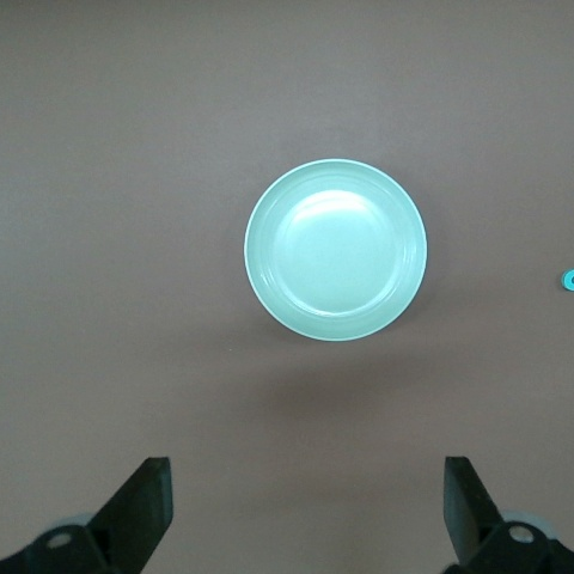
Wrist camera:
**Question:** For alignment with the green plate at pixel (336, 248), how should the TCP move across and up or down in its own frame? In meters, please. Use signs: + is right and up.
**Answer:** 0.008, 0.080

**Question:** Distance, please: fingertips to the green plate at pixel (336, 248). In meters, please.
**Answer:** 0.370

